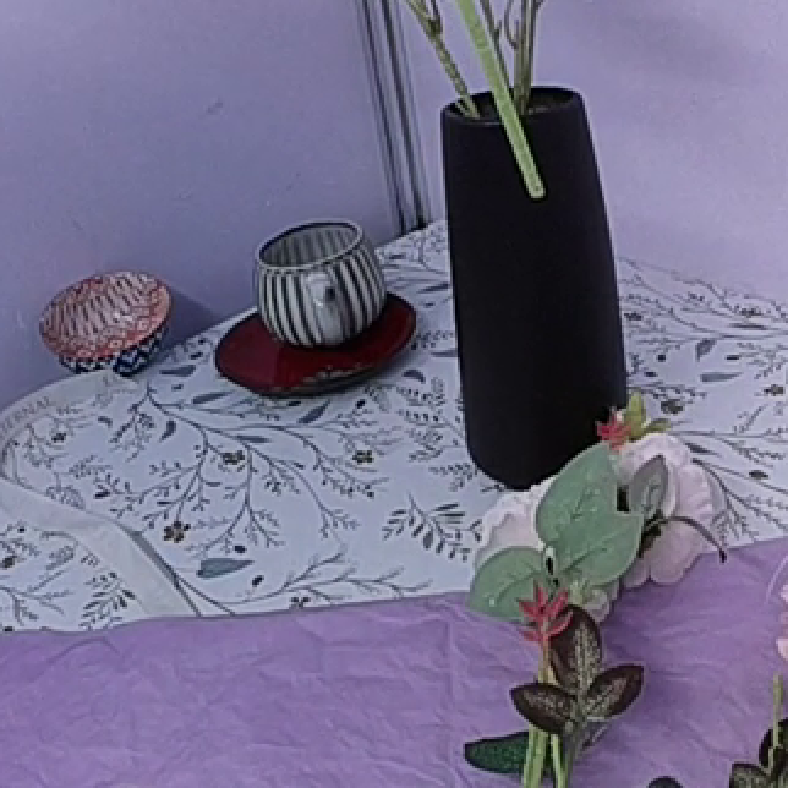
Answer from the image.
Question: Planning a pinch grasp on the striped cup: how wide is it?
[a] 93 mm [b] 144 mm [c] 39 mm [d] 60 mm
Answer: [a]

Question: Which is at a greater distance from the camera, the tall matte black tapered vase or the striped cup?
[a] the striped cup [b] the tall matte black tapered vase
Answer: [a]

Question: How far away does the small patterned bowl sit from the point where this was shot?
[a] 386 mm [b] 218 mm [c] 684 mm [d] 123 mm
Answer: [c]

